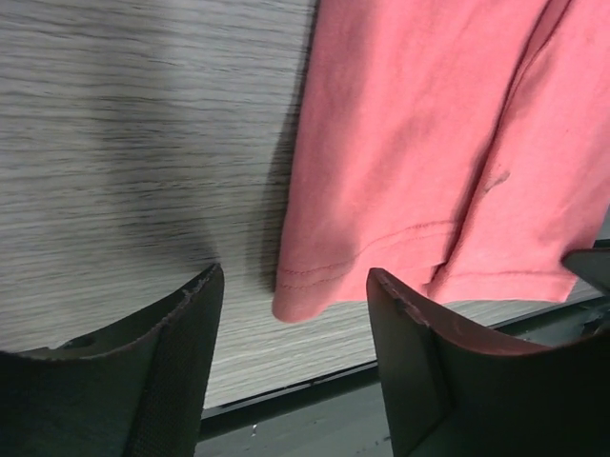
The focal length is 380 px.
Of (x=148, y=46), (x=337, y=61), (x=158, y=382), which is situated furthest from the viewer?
(x=337, y=61)

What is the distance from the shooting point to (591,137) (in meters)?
0.214

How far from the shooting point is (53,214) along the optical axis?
0.116m

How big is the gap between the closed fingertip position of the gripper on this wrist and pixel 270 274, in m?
0.017

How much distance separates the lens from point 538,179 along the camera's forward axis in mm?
210

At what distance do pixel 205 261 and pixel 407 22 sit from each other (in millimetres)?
117

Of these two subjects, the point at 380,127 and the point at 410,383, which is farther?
the point at 380,127

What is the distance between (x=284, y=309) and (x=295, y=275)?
1.8 cm

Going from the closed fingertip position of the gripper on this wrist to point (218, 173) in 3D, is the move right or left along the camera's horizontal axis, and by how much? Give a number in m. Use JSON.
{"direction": "left", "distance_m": 0.028}

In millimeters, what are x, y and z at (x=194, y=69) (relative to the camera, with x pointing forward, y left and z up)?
(115, 34, 50)

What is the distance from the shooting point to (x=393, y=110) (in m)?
0.151

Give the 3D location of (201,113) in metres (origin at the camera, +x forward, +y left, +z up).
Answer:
(0.122, 0.034, 0.038)

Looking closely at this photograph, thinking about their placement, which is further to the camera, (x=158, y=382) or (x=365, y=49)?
(x=365, y=49)

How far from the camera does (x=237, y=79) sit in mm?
122

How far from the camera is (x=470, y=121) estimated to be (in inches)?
6.84

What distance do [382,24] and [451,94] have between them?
0.165 ft

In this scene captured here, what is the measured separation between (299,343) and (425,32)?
149mm

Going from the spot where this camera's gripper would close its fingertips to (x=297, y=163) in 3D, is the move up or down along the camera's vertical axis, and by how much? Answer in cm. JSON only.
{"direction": "up", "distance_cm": 4.4}

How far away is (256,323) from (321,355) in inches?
1.93

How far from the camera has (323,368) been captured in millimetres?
205

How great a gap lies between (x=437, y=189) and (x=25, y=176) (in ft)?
0.538

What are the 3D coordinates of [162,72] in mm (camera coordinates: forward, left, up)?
(112, 43, 48)

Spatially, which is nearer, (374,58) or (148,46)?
(148,46)

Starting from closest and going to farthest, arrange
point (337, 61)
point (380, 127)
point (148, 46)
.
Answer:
point (148, 46), point (337, 61), point (380, 127)

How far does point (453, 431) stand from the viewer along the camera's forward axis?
0.071m

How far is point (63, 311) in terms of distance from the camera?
5.10 inches

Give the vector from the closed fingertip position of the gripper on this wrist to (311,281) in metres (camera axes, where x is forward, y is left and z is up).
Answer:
(0.013, -0.006, -0.004)
